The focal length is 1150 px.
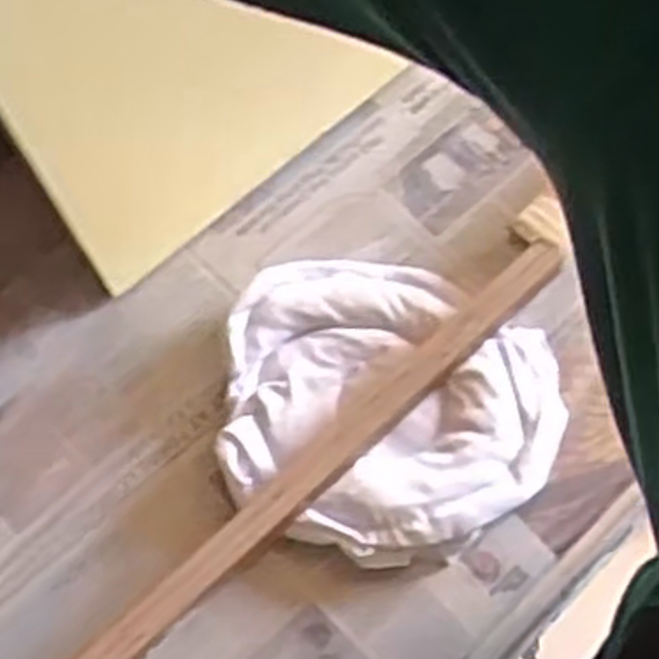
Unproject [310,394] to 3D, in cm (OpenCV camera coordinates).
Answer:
(-1.2, 3.9, 69.3)

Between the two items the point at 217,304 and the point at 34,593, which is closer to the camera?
the point at 34,593

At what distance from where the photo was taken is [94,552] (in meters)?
0.675

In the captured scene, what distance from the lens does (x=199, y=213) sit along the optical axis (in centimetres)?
71.9

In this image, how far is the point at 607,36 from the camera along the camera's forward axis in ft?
0.747

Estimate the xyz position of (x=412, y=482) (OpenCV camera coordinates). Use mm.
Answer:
(48, 88, 656)

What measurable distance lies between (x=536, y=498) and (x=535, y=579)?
0.047 metres

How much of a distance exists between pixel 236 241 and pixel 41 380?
150 millimetres

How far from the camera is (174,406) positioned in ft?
2.319

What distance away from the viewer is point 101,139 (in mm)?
645

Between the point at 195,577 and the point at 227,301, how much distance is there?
0.612ft

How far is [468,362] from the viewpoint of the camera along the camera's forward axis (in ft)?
2.269

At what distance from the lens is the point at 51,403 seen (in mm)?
715

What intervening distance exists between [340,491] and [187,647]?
125 mm

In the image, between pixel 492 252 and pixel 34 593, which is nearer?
pixel 34 593

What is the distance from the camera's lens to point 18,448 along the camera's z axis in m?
0.706

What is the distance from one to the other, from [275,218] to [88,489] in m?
0.209

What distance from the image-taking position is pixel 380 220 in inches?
29.71

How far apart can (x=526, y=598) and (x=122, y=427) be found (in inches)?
10.41

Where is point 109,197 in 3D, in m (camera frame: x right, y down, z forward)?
(-0.127, -0.076, 0.684)
